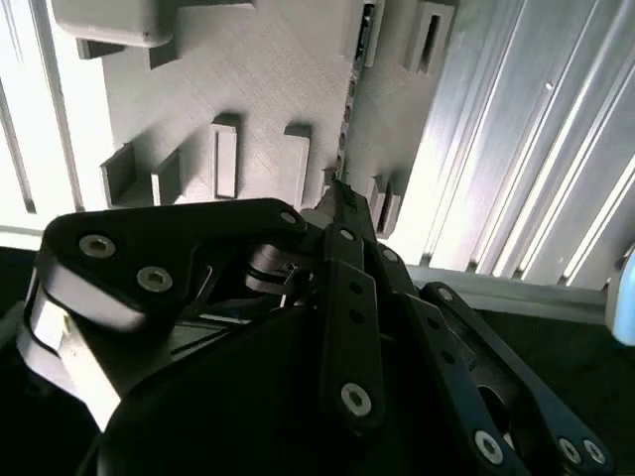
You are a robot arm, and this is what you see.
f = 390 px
Input: The spot at pixel (576, 287) is how far from the camera?
[A] 32.8 cm
[B] 151.3 cm
[C] 15.3 cm
[D] 70.4 cm
Output: A
Input: I want to know how far the spot at pixel (584, 91) is from the camera.
[A] 101.6 cm
[B] 50.1 cm
[C] 24.7 cm
[D] 205.9 cm
Output: C
Input: Depth of the spot at pixel (175, 92) from the viewer?
[A] 40.7 cm
[B] 108.8 cm
[C] 66.6 cm
[D] 24.9 cm
Output: D
Input: how far is it the spot at pixel (576, 287) to the spot at pixel (225, 136)
[A] 16.9 cm
[B] 30.7 cm
[C] 56.0 cm
Output: B
Input: Depth to the spot at pixel (225, 136), please.
[A] 25.4 cm
[B] 114.5 cm
[C] 53.9 cm
[D] 243.1 cm
Output: A
Input: What's the camera depth reading for the spot at pixel (492, 189)?
[A] 15.2 cm
[B] 28.5 cm
[C] 8.1 cm
Output: B
Input: Give me the range from the camera to the spot at pixel (431, 326).
[A] 9.4 cm
[B] 4.6 cm
[C] 19.2 cm
Output: A
